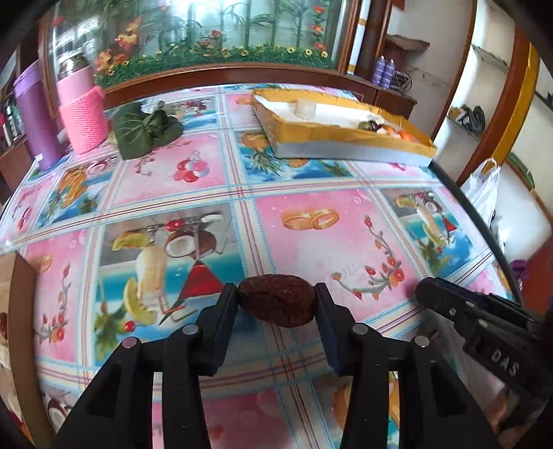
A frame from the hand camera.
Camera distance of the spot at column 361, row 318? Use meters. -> 0.134
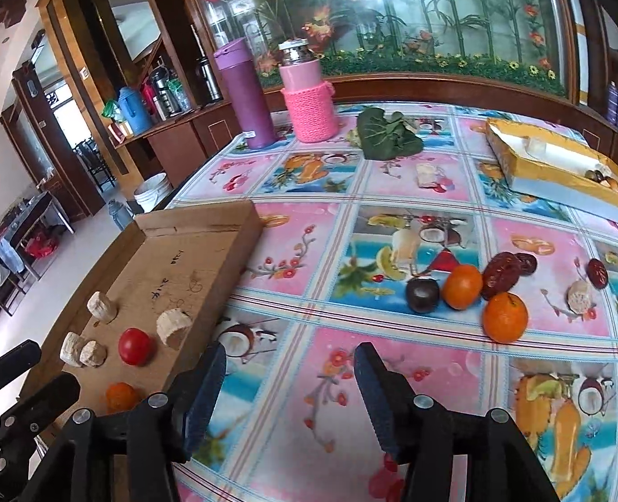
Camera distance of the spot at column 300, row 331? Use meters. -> 0.199
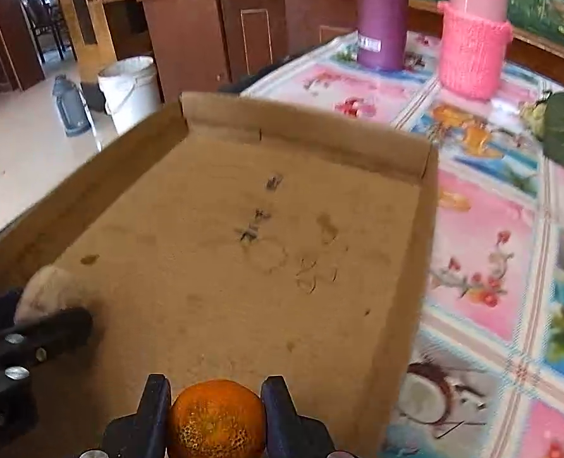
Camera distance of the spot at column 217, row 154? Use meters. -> 0.293
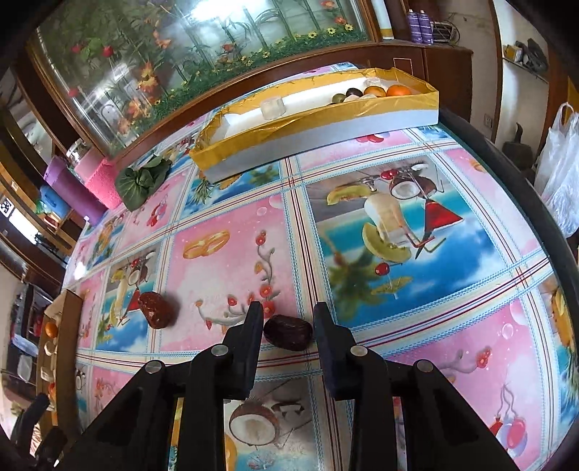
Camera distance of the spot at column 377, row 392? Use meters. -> 0.055
